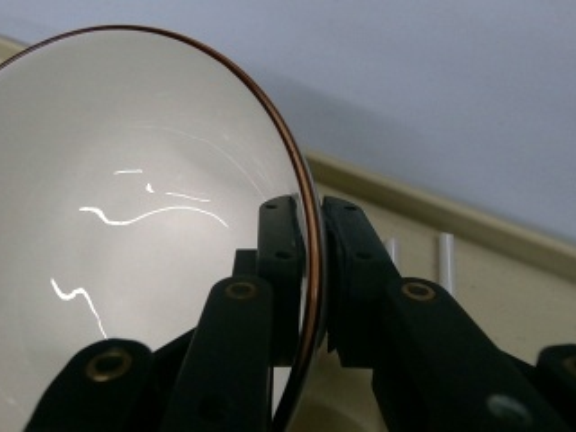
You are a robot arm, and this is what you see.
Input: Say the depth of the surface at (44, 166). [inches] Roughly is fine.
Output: ~7 inches.
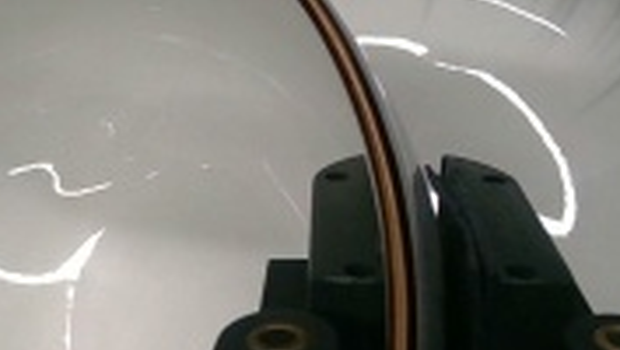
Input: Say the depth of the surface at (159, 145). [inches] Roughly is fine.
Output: ~7 inches.
